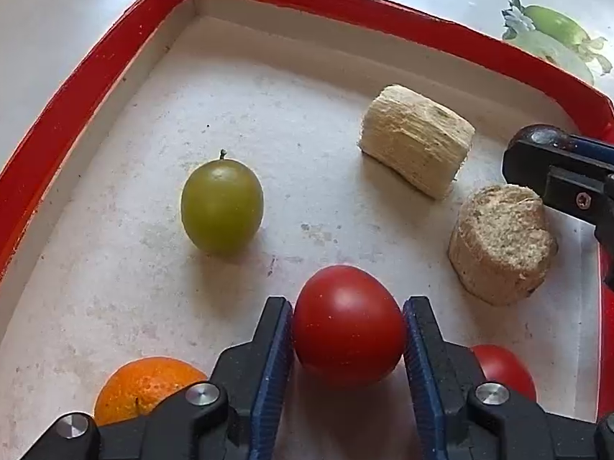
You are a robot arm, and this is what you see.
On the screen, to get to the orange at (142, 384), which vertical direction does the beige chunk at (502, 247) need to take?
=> down
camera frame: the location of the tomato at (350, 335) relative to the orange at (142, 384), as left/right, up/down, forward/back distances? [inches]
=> 1.9 right, 0.4 up, 0.6 forward
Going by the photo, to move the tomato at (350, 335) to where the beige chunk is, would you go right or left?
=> right
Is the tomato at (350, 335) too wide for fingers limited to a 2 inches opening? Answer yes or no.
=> No.
